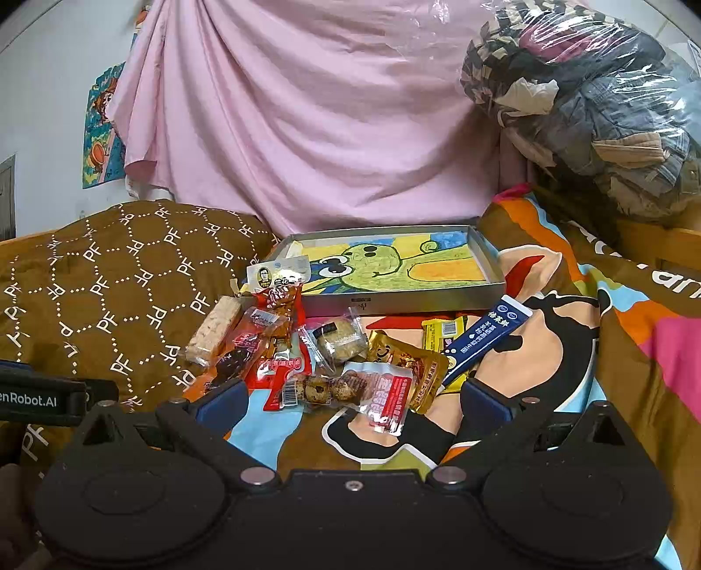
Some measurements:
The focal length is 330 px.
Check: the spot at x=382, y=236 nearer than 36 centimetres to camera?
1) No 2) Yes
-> 1
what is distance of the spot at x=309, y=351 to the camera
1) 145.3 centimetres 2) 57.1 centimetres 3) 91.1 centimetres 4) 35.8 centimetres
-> 4
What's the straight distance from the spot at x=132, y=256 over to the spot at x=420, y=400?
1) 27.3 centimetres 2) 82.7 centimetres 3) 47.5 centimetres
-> 3
